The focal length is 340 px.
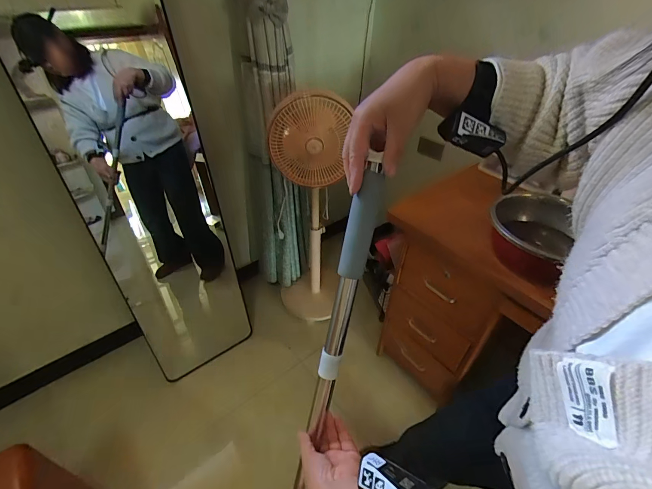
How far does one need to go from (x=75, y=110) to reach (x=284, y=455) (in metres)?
1.708

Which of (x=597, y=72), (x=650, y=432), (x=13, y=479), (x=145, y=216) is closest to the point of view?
(x=650, y=432)

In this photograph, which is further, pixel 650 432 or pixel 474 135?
pixel 474 135

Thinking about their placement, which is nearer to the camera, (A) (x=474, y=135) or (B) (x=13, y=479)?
(A) (x=474, y=135)

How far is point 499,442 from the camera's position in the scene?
0.436 meters

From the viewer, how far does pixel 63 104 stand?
151.7 cm

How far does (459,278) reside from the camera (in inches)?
34.72

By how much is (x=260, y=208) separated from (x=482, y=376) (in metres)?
1.044

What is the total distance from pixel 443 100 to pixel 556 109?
11.2 centimetres

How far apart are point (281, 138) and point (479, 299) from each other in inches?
27.93

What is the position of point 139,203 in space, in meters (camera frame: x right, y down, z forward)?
(-1.141, -0.248, 2.056)

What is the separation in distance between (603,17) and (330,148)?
0.903 meters

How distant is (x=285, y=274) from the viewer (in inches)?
62.79

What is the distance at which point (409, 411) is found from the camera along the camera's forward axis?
4.335ft

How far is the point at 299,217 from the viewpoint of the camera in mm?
1419

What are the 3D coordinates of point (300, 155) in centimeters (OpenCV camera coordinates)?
(-7.9, -27.0, 102.2)

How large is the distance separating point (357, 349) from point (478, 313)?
2.259 feet

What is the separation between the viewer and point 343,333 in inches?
17.28

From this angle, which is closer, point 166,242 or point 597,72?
point 597,72

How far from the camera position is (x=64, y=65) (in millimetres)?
1393

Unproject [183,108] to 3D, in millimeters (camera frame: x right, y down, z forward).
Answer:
(-909, -862, 2141)

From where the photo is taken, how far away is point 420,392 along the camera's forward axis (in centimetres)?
137.0

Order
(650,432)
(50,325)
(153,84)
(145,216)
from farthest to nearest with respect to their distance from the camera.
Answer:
(145,216), (153,84), (50,325), (650,432)
